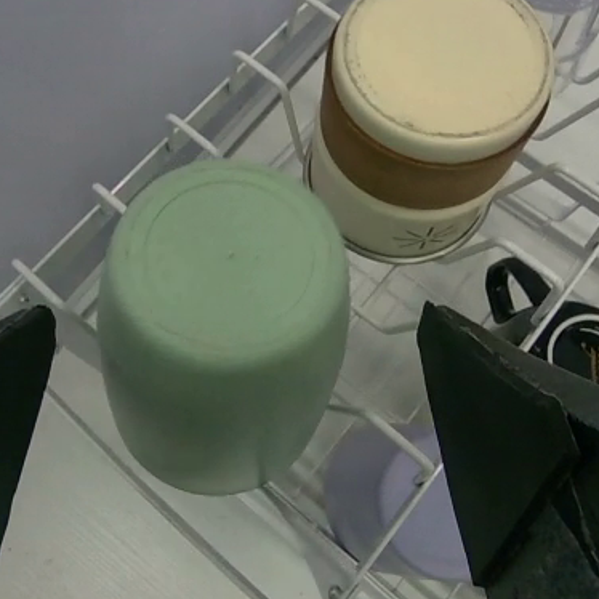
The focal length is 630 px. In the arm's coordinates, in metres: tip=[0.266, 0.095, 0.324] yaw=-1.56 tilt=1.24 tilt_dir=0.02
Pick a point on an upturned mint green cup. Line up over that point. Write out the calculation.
Upturned mint green cup: at (223, 325)
Spot straight below the gripper: (230, 353)
Error right in the picture ≈ -0.001 m
Error up in the picture ≈ 0.002 m
Picture right, in the arm's axes = (cos(yaw), sin(yaw)) = (cos(-1.56), sin(-1.56)) = (0.011, -1.000)
Picture up, in the arm's axes = (-sin(yaw), cos(yaw)) = (1.000, 0.011)
Move = error right × picture right + error up × picture up = -0.001 × (0.011, -1.000) + 0.002 × (1.000, 0.011) = (0.002, 0.001) m
Target = tip + move = (0.266, 0.095) + (0.002, 0.001) = (0.268, 0.096) m
Length of the move = √(0.002² + 0.001²) = 0.002 m
Lined up to begin with (within 0.02 m)? 0.002 < 0.02, so yes
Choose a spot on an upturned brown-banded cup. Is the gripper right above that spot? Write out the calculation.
Upturned brown-banded cup: at (434, 101)
Spot straight below the gripper: (230, 353)
Error right in the picture ≈ 0.055 m
Error up in the picture ≈ 0.071 m
Picture right, in the arm's axes = (cos(yaw), sin(yaw)) = (cos(-1.56), sin(-1.56)) = (0.011, -1.000)
Picture up, in the arm's axes = (-sin(yaw), cos(yaw)) = (1.000, 0.011)
Move = error right × picture right + error up × picture up = 0.055 × (0.011, -1.000) + 0.071 × (1.000, 0.011) = (0.072, -0.054) m
Target = tip + move = (0.266, 0.095) + (0.072, -0.054) = (0.338, 0.041) m
Length of the move = √(0.072² + (-0.054)²) = 0.090 m
Lined up (within 0.02 m)? 0.090 ≥ 0.02, so no
